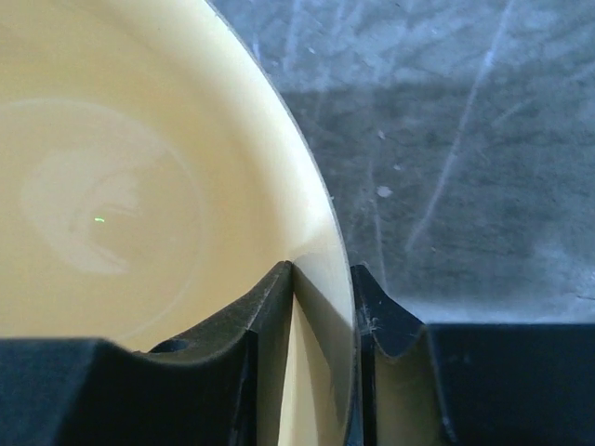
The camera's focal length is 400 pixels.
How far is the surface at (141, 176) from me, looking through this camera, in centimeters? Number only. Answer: 17.3
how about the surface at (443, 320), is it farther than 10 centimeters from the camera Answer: yes
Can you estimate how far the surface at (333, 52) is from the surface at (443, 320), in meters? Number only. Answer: 0.147
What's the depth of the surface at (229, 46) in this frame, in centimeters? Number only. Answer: 11.6
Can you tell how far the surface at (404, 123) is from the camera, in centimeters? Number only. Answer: 18.2
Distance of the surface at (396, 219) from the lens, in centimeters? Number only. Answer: 20.3
